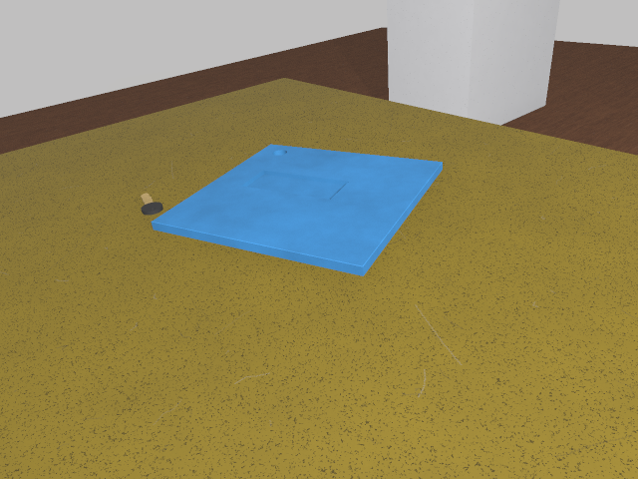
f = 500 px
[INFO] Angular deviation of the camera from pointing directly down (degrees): 59
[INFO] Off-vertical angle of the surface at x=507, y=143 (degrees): 90
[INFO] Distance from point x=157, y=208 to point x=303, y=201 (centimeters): 13.9
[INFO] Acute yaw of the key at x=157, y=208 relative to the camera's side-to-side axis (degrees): 54
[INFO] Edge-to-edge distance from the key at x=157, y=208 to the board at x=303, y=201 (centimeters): 1.9
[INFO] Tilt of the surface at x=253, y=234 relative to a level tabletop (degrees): 0
